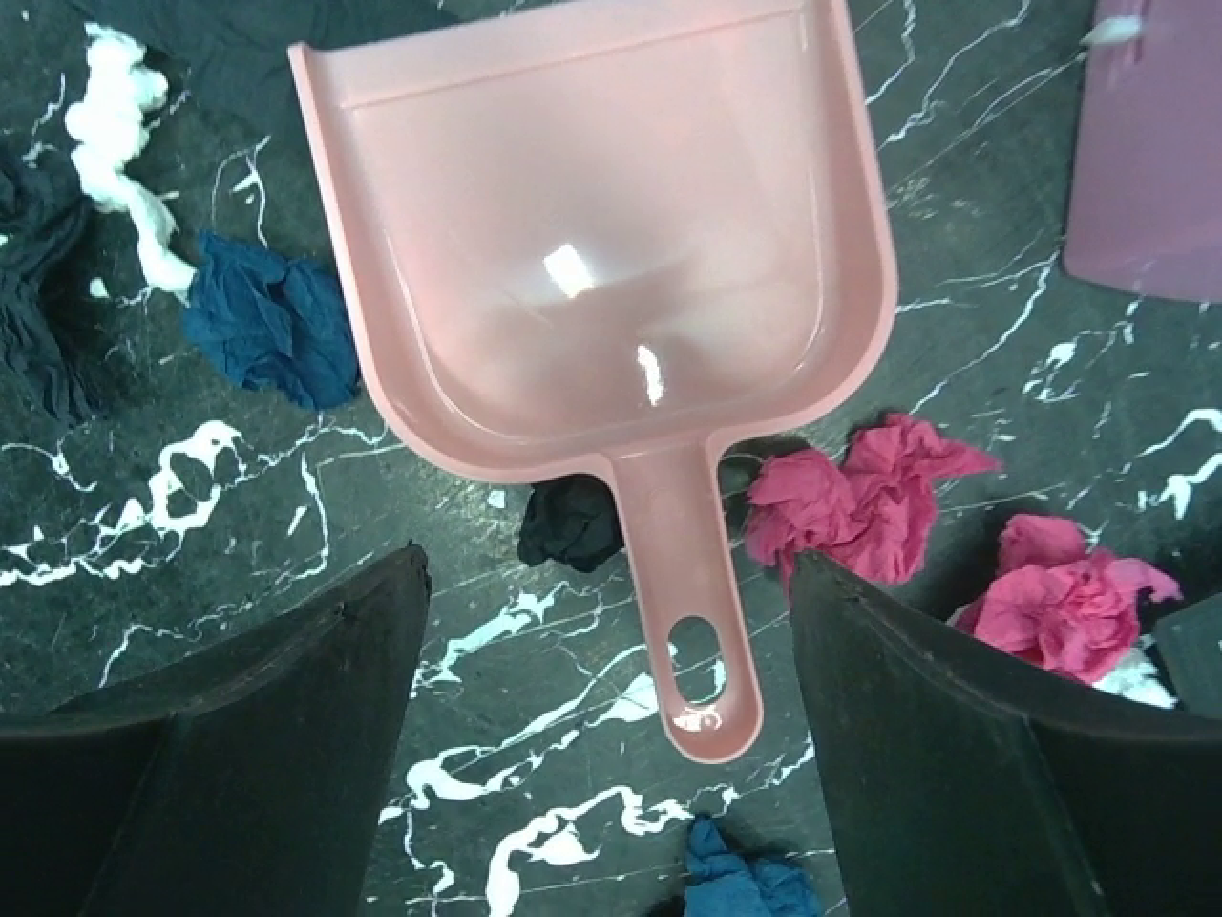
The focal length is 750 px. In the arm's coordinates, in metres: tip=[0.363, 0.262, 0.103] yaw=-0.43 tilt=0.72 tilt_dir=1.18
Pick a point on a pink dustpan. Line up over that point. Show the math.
Pink dustpan: at (608, 214)
Spot straight below the gripper: (611, 519)
Gap right in the image ≈ -0.002 m
Gap up in the image ≈ 0.082 m
Image right, in the arm's axes = (cos(yaw), sin(yaw)) = (cos(-0.43), sin(-0.43)) = (0.909, -0.417)
Image up, in the arm's axes = (-sin(yaw), cos(yaw)) = (0.417, 0.909)
Move = gap right × image right + gap up × image up = -0.002 × (0.909, -0.417) + 0.082 × (0.417, 0.909) = (0.032, 0.075) m
Goal = tip + move = (0.363, 0.262) + (0.032, 0.075) = (0.395, 0.337) m
Distance to move = √(0.032² + 0.075²) = 0.082 m
Lined up to begin with (within 0.02 m)? 0.082 ≥ 0.02, so no
